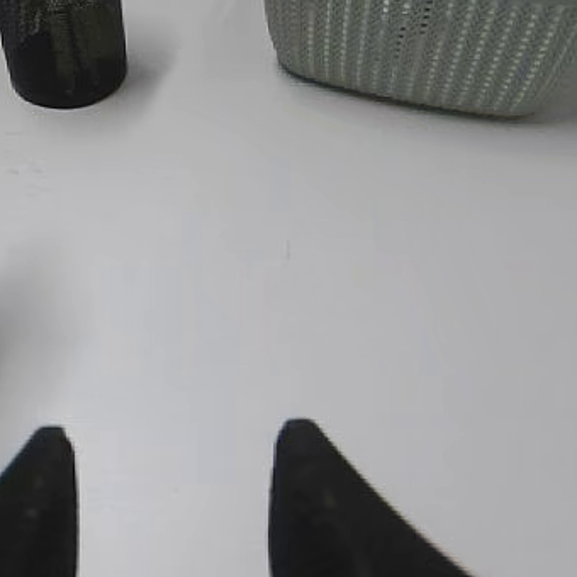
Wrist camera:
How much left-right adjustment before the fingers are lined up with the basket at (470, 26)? 16.6 centimetres right
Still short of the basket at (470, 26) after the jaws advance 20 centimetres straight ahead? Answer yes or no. yes
